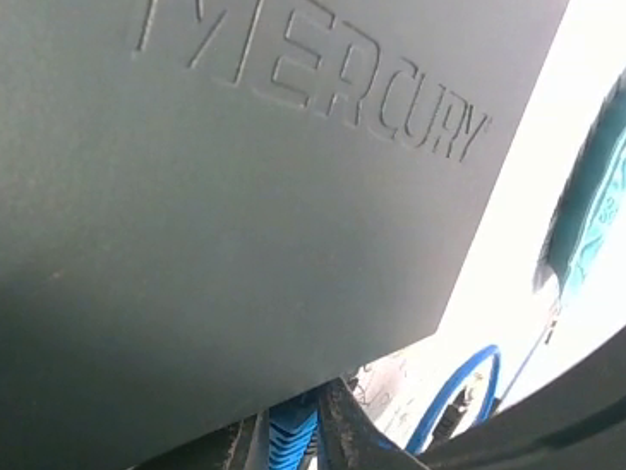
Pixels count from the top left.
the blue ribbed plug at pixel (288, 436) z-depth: 12.7 centimeters
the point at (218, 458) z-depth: 8.8 centimeters
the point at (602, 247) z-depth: 67.1 centimeters
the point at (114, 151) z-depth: 6.1 centimeters
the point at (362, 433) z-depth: 10.0 centimeters
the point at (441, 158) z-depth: 13.1 centimeters
